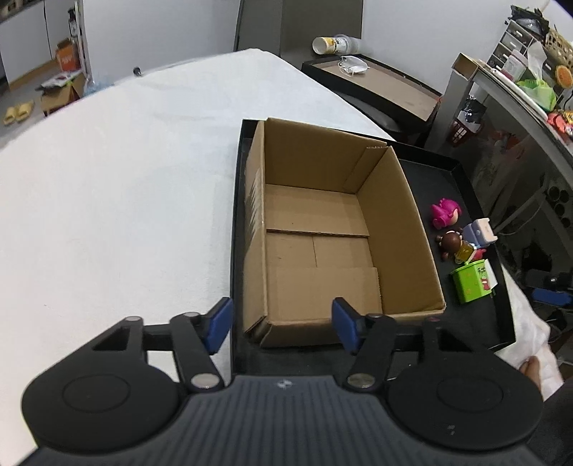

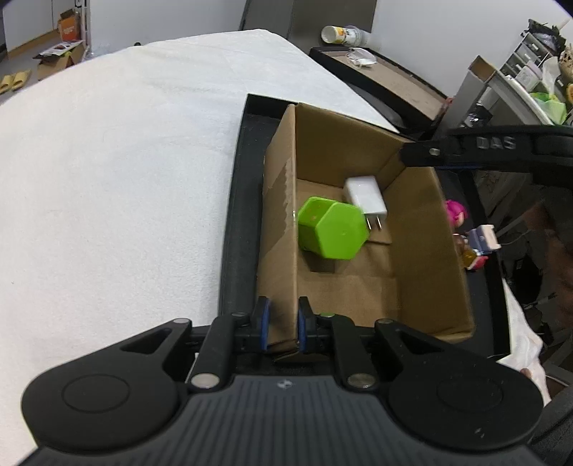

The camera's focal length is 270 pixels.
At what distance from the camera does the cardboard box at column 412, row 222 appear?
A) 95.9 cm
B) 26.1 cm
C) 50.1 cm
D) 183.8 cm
B
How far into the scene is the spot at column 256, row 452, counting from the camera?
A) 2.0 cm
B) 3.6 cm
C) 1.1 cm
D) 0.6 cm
B
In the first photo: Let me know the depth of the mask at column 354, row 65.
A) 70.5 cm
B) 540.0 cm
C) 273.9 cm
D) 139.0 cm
A
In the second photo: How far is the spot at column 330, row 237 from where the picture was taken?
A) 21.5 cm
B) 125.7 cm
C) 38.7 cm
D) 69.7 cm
A
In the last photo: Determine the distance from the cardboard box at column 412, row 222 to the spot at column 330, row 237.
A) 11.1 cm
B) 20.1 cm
A
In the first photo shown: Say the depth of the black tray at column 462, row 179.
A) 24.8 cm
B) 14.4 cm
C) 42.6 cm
C
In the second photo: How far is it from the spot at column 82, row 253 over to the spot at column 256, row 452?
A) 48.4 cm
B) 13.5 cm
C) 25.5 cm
C
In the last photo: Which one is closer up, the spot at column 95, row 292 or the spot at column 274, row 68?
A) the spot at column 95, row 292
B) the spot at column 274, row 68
A
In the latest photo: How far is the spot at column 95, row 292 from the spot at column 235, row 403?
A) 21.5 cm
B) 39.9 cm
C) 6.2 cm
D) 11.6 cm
A
